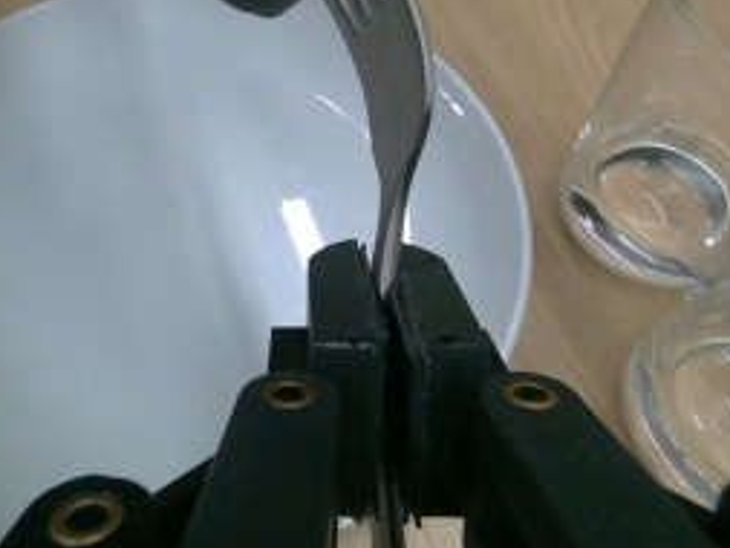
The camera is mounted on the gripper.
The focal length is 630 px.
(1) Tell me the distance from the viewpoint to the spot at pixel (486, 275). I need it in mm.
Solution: 180 mm
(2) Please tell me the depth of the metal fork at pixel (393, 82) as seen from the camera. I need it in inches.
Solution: 3.4 in
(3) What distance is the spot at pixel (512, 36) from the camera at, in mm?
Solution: 262 mm
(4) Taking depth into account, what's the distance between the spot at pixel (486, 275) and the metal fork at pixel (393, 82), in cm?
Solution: 10.1 cm
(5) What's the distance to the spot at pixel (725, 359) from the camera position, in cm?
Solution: 19.5 cm
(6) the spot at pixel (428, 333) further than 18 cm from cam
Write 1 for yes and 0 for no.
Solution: 0
